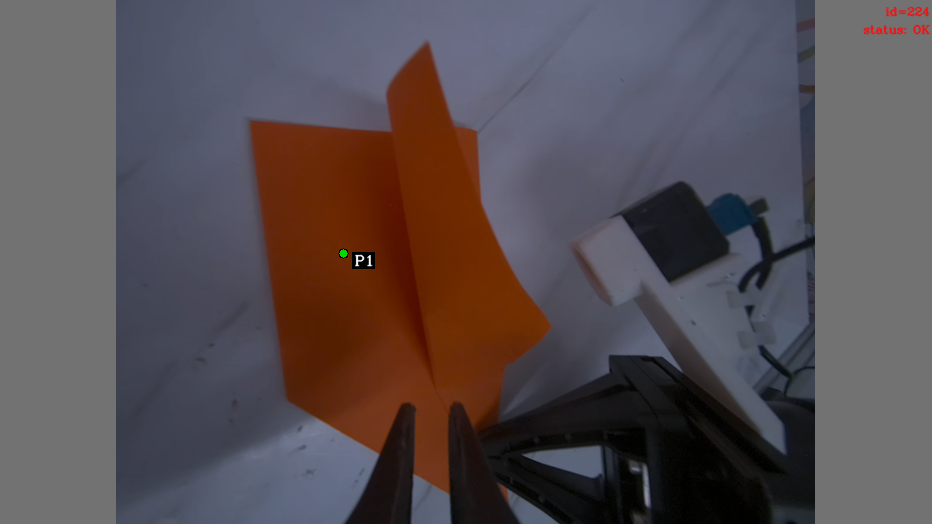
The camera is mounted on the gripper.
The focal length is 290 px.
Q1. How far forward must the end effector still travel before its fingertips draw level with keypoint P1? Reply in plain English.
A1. 5 cm in the pointing direction.

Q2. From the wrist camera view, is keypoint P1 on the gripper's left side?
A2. yes

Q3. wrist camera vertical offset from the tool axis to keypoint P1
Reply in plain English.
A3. That's 3 cm up, gripper frame.

